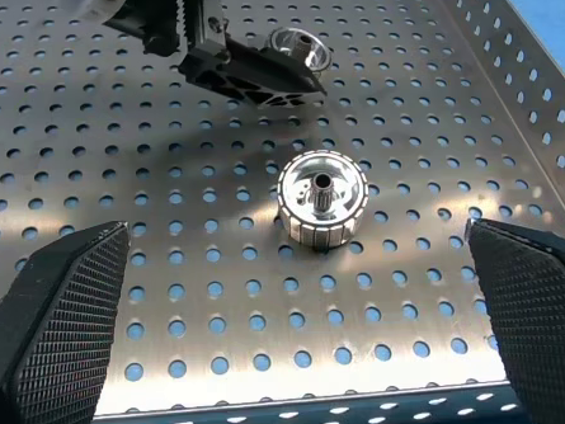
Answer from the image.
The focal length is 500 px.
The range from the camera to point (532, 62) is 0.274 m.
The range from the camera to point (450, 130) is 0.278 m.
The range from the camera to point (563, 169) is 0.260 m.
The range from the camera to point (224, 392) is 0.186 m.
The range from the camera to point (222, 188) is 0.239 m.
